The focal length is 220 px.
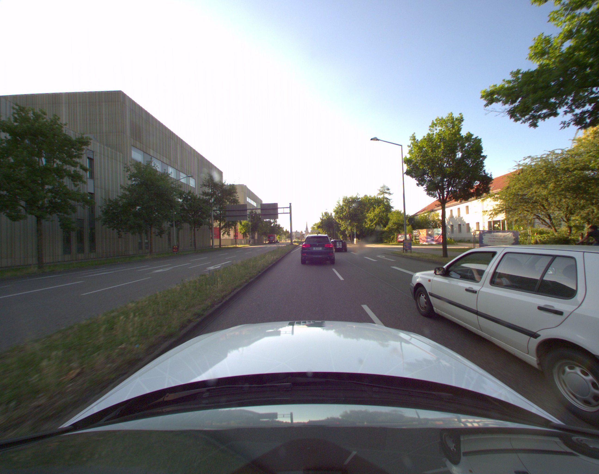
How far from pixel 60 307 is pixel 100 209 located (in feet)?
92.0

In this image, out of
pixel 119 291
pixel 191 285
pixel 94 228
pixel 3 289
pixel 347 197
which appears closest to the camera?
pixel 191 285

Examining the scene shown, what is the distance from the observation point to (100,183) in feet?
87.1

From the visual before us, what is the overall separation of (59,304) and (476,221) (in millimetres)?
53434

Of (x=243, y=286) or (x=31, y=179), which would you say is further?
(x=31, y=179)

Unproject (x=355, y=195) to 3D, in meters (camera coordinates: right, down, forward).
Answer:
(9.91, -7.54, 42.73)

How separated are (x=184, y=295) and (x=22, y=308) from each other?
426cm

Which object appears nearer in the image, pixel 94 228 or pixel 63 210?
pixel 63 210

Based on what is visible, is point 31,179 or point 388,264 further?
point 31,179

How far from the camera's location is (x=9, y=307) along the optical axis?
559cm

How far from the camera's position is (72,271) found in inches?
597

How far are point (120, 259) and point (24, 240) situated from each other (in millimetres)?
6717

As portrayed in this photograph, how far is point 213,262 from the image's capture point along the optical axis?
1549 centimetres

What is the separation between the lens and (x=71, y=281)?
10.0m

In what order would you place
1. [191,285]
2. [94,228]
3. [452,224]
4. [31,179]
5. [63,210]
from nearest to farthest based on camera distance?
[191,285]
[31,179]
[63,210]
[94,228]
[452,224]

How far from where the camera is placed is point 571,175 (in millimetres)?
12541

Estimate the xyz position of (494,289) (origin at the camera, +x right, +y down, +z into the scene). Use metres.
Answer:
(2.31, 0.64, 2.72)

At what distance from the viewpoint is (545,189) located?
13.7m

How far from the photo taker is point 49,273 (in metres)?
13.8

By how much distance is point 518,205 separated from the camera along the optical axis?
17477mm

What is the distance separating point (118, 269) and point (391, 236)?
41491 mm

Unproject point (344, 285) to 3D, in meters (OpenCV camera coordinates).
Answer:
(1.29, 1.53, 6.99)

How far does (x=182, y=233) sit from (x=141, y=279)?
126ft
